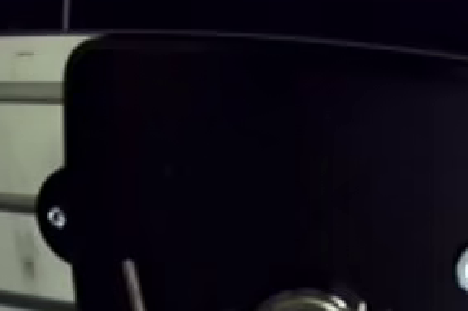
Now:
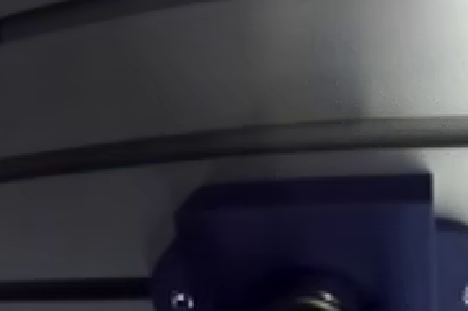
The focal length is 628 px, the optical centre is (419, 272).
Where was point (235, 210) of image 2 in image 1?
out of view
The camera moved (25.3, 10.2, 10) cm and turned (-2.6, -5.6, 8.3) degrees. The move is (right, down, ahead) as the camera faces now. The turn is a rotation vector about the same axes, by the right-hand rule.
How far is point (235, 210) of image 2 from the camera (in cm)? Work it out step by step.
Match in image 1: out of view, so can't triangulate
Depth ≈ 16.9 cm
